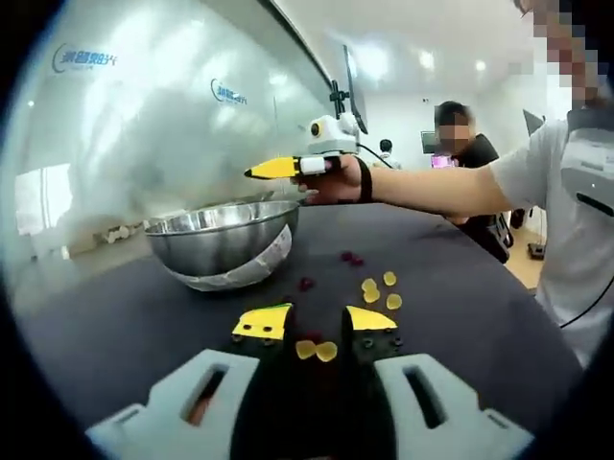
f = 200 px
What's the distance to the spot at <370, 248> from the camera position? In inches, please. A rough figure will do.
13 in
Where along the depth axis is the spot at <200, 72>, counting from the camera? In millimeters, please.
532 mm
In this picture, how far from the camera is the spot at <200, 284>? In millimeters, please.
173 mm
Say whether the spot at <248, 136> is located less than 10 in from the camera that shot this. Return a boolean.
false
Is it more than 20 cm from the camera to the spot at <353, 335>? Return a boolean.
false
